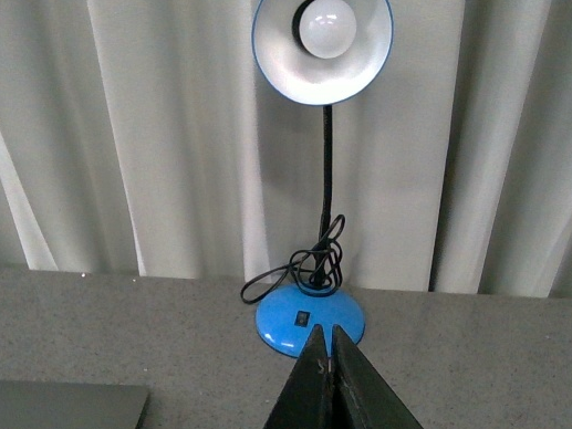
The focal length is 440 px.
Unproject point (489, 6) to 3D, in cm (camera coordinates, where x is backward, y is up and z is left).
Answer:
(-47.4, 21.9, -21.3)

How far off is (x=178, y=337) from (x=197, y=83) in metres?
0.312

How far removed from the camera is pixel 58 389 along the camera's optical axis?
0.437 meters

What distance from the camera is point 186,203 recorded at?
23.50 inches

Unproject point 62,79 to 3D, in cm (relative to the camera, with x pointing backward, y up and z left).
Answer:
(-55.7, 17.1, 28.2)

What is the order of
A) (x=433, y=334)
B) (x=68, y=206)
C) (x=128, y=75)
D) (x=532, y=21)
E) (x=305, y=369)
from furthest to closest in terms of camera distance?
(x=68, y=206) → (x=433, y=334) → (x=128, y=75) → (x=532, y=21) → (x=305, y=369)

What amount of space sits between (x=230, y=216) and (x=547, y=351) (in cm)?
43.8

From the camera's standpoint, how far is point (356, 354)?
8.6cm

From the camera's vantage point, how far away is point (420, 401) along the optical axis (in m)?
0.448

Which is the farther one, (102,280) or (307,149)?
(102,280)

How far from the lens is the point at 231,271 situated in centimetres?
66.5

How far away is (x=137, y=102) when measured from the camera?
519 mm

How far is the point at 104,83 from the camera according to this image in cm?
50.4

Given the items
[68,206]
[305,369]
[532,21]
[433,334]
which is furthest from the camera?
[68,206]

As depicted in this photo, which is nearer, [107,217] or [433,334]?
[433,334]

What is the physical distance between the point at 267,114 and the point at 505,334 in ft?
1.306

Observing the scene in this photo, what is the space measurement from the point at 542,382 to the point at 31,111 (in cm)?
67.4

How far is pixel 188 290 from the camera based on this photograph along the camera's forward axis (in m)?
0.615

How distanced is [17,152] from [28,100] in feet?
0.222

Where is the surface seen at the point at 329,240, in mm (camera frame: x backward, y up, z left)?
(-557, -33, -54)

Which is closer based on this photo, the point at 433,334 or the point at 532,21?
the point at 532,21

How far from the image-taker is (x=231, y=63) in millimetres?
512

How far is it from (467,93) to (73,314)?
55.7 centimetres
